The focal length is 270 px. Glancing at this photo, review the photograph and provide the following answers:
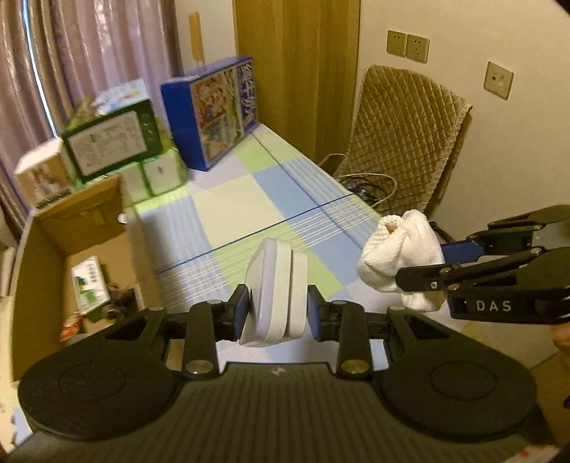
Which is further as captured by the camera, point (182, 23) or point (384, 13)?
point (182, 23)

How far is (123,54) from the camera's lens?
1.013 metres

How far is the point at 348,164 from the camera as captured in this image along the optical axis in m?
1.069

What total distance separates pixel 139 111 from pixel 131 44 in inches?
42.87

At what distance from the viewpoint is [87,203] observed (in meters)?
0.396

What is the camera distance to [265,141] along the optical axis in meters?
0.718

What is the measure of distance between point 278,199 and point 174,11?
4.260 feet

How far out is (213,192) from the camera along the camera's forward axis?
56.2cm

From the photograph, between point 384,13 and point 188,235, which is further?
point 384,13

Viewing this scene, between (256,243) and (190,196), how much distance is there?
0.206 metres

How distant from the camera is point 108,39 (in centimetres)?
89.0

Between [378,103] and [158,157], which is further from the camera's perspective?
[378,103]

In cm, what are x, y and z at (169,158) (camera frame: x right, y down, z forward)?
(-23.3, -14.4, 52.4)

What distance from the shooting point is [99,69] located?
0.979m

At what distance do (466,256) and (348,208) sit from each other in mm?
352

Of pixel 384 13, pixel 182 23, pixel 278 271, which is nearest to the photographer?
pixel 278 271

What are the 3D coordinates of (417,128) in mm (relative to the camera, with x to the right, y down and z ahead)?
(448, -314, 730)

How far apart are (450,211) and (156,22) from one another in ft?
5.385

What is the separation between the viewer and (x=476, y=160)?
645 mm

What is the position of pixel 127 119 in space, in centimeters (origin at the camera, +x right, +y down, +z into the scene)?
(-29.3, -20.6, 42.7)

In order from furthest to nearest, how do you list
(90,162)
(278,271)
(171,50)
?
1. (171,50)
2. (90,162)
3. (278,271)

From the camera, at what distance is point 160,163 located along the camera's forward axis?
519mm

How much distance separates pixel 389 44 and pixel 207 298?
0.960 m
